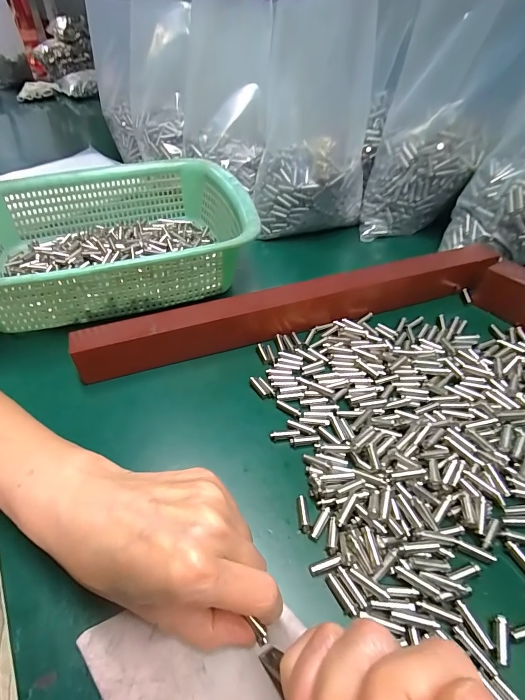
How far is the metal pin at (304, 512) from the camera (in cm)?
21.7
